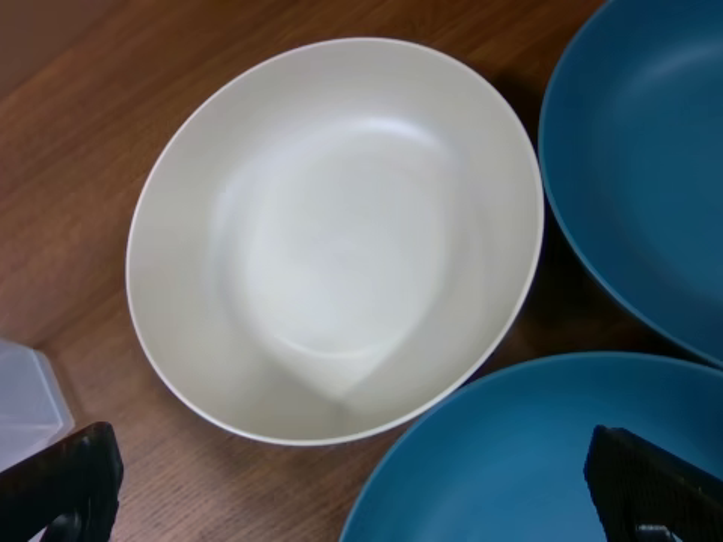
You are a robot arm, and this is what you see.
After a left-right mirror of this image, would the part of the blue bowls located at 550,450 sit in the left or right half?
left
Of left or right, which half of the picture contains the part of the blue bowls located at 550,450?
right
